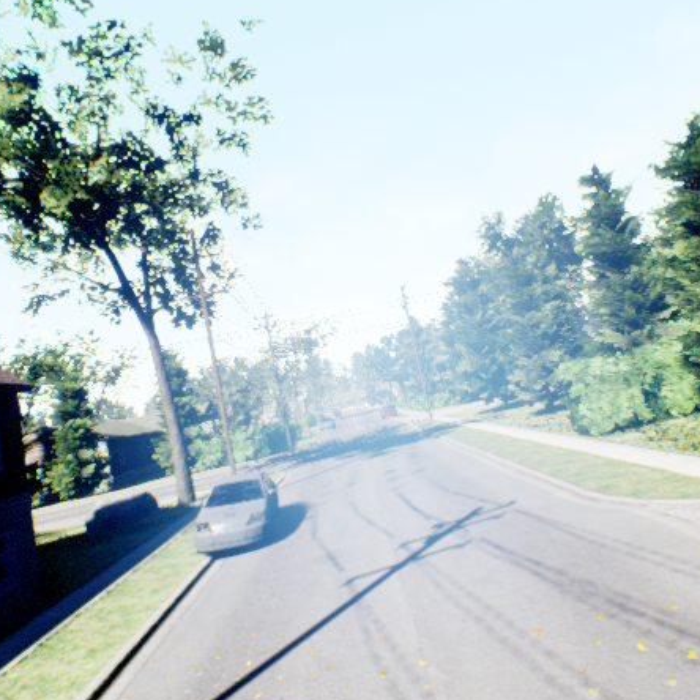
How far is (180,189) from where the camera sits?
25.0 metres

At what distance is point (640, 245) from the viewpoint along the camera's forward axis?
81.7ft

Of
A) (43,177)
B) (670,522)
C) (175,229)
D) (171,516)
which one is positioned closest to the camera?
(670,522)

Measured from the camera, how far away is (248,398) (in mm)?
74357

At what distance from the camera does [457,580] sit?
8.03 m

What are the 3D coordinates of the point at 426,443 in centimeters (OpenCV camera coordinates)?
(430, 514, 2769)

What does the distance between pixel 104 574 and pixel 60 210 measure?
14477mm

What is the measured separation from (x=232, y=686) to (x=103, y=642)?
11.8 feet

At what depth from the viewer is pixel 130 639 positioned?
8.80 metres

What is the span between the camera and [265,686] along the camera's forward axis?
20.9ft

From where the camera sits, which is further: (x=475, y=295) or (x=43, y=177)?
(x=475, y=295)

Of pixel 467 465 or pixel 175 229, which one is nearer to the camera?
pixel 467 465

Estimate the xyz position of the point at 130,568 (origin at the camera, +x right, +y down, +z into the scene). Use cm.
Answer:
(-573, 574, 1400)

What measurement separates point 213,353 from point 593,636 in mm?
19005

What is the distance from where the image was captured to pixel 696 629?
5197mm

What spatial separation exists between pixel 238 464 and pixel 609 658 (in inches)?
1537

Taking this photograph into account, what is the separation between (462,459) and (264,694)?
47.8 feet

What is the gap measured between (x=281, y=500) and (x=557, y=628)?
1509 centimetres

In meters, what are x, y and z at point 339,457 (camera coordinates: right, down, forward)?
(-0.48, 6.35, 30.17)

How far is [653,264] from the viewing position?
25.3m

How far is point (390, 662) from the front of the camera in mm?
6161

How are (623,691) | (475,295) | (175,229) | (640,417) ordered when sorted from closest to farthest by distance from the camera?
(623,691) → (640,417) → (175,229) → (475,295)
